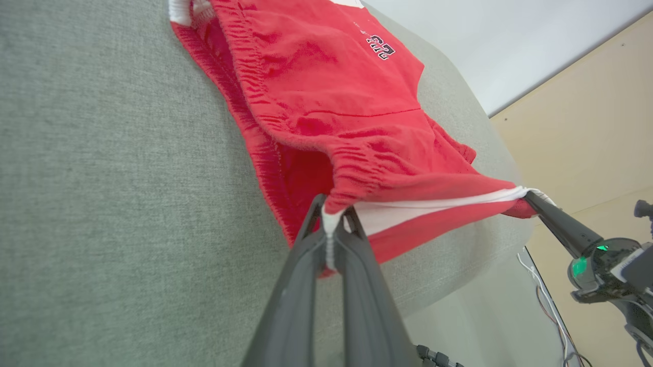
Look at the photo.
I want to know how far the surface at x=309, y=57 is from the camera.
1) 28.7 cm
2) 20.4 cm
2)
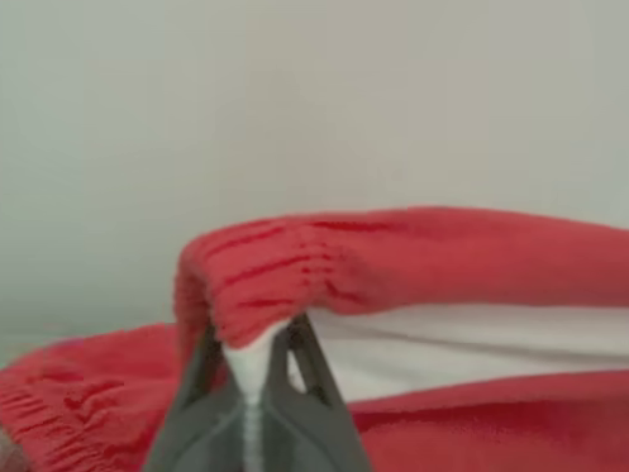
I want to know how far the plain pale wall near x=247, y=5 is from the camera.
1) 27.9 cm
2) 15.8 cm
1)
